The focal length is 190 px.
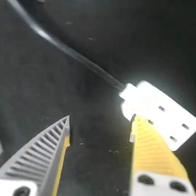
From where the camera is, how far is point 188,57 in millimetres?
133

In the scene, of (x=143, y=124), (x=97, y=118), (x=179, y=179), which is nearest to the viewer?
(x=179, y=179)

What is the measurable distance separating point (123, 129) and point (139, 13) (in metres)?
0.085

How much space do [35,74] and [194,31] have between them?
113 millimetres

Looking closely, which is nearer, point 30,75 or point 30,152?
point 30,152

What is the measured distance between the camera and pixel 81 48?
12.7cm

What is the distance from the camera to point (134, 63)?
13.2 centimetres

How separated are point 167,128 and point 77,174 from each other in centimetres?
8.4

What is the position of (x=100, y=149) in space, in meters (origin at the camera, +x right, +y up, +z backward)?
(0.002, -0.042, -0.153)

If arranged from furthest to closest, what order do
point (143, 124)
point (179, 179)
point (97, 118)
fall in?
point (97, 118), point (143, 124), point (179, 179)

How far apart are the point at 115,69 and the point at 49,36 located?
5.1 centimetres

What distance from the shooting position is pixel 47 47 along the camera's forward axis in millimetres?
126

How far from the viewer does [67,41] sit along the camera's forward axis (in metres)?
0.125

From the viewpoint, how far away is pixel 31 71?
13.0 centimetres

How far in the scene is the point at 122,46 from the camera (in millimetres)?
128

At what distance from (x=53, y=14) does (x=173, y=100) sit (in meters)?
0.105

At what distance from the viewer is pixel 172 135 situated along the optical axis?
13.3cm

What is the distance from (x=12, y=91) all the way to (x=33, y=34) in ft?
0.146

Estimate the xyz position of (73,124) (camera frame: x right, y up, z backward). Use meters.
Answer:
(-0.019, -0.021, -0.145)

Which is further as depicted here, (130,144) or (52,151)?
(130,144)

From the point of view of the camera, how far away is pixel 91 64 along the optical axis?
0.429 feet

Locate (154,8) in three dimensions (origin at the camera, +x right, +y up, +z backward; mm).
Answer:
(37, 58, -122)
